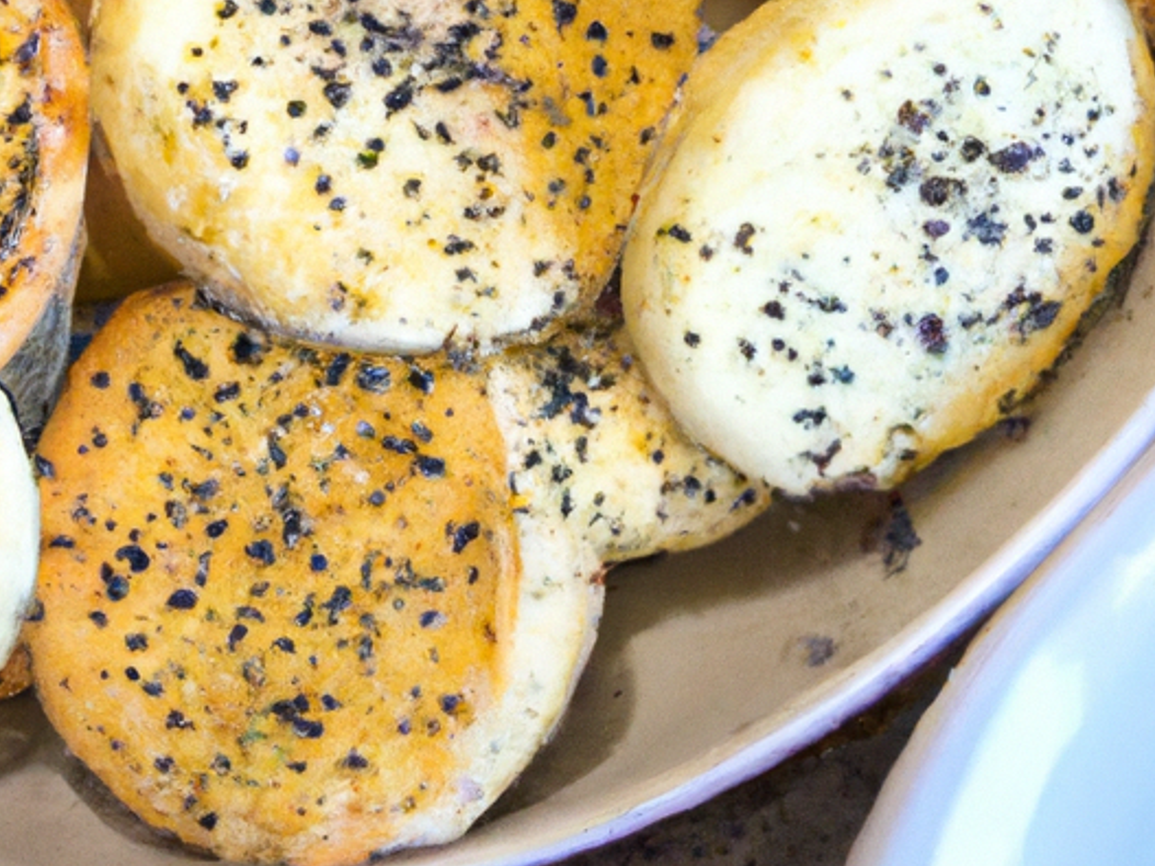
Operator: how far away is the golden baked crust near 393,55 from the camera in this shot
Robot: 0.237 metres.
